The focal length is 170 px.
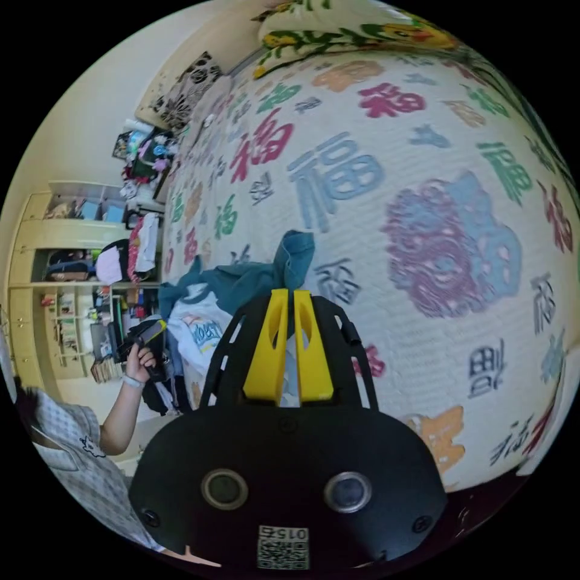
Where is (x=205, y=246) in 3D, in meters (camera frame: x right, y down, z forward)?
(-0.225, -0.131, 0.400)

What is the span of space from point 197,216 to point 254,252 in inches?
13.03

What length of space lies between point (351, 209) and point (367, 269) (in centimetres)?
7.6

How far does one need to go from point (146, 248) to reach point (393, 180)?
1.389 m

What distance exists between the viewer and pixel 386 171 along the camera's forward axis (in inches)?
6.09

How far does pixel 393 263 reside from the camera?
0.160m

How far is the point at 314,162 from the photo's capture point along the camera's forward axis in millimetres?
211

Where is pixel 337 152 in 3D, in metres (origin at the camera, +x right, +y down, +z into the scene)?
(0.068, -0.209, 0.189)

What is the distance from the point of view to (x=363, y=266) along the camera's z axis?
179 millimetres

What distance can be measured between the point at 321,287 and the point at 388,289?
8.1cm

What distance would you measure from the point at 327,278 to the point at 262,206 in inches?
7.00

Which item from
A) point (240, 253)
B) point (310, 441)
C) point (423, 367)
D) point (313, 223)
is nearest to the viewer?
point (310, 441)

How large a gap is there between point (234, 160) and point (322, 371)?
19.42 inches

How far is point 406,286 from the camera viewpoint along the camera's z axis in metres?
0.153

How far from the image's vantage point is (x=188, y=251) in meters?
0.476

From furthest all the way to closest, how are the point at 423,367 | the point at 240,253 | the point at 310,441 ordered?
the point at 240,253
the point at 423,367
the point at 310,441

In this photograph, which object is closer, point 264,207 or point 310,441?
point 310,441

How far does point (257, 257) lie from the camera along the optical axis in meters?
0.276

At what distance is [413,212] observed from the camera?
0.467 feet

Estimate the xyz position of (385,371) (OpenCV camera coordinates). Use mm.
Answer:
(108, 85, 166)

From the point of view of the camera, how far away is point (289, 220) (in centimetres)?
23.9

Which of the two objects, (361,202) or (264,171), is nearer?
(361,202)
